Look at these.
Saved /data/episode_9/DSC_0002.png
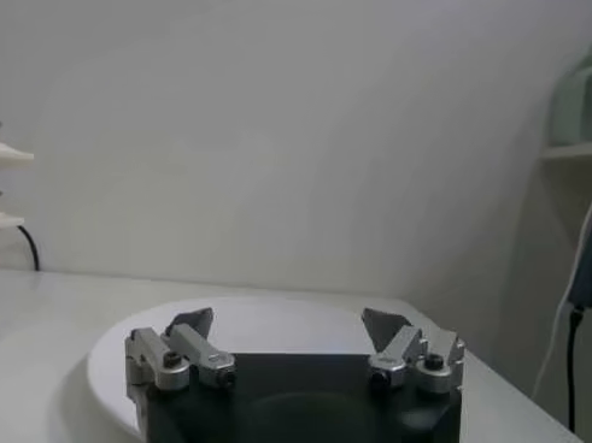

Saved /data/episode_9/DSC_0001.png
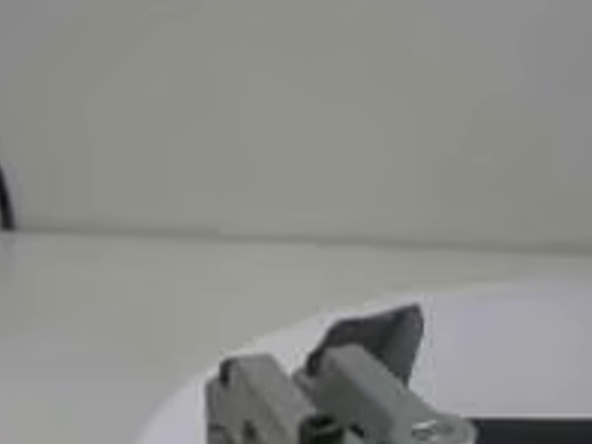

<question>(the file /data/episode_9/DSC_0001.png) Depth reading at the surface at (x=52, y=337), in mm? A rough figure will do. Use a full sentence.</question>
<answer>The camera sees the surface at (x=52, y=337) at a depth of 526 millimeters.</answer>
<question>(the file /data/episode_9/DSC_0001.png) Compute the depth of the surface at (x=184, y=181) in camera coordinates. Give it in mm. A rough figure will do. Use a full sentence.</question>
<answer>The surface at (x=184, y=181) lies at roughly 700 millimeters from the camera.</answer>
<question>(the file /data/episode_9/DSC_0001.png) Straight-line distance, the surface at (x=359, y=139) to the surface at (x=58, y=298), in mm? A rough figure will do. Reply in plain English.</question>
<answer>Straight-line distance, the surface at (x=359, y=139) to the surface at (x=58, y=298): 204 millimeters.</answer>
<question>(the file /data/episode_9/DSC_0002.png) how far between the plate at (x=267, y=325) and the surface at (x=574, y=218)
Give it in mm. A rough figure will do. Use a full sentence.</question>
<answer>The distance of the plate at (x=267, y=325) from the surface at (x=574, y=218) is about 669 millimeters.</answer>
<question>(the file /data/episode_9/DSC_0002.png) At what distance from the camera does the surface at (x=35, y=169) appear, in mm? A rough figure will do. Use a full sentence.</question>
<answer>The distance between the lens and the surface at (x=35, y=169) is 629 millimeters.</answer>
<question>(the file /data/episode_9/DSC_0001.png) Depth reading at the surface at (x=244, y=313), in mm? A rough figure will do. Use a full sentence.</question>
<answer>Seen from the camera, the surface at (x=244, y=313) lies at a depth of 554 millimeters.</answer>
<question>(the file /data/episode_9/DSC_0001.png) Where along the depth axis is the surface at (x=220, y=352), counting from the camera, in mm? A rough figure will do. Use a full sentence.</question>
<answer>Relative to the camera, the surface at (x=220, y=352) sits at a depth of 497 millimeters.</answer>
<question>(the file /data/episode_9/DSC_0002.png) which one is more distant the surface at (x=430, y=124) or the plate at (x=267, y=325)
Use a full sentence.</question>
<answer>Of the surface at (x=430, y=124) and the plate at (x=267, y=325), the one sitting further away is the surface at (x=430, y=124).</answer>
